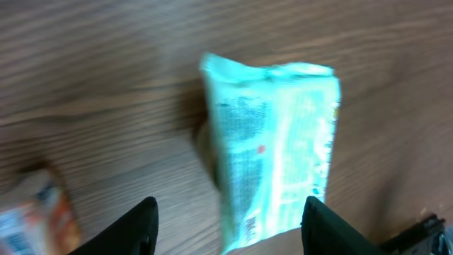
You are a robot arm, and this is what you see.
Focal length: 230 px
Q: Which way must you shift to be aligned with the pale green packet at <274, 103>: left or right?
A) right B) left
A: A
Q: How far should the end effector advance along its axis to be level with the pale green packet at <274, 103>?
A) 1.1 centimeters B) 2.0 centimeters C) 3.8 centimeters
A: C
